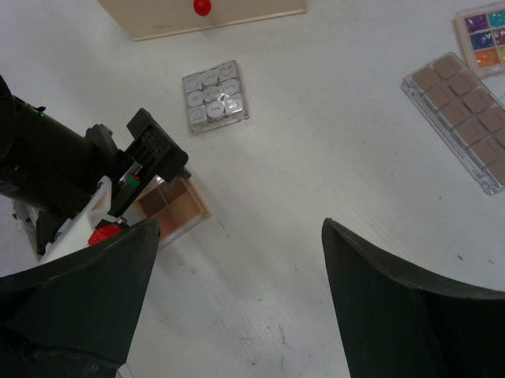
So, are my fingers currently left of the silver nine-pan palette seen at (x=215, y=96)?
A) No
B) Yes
A
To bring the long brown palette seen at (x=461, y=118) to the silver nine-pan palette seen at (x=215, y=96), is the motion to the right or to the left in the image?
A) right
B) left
B
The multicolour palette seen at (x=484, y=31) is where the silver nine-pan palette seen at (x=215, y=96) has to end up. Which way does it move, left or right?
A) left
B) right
B
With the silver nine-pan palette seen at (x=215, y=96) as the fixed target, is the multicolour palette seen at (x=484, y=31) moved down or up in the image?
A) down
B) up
A
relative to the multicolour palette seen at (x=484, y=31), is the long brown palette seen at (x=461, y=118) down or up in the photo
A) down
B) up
A
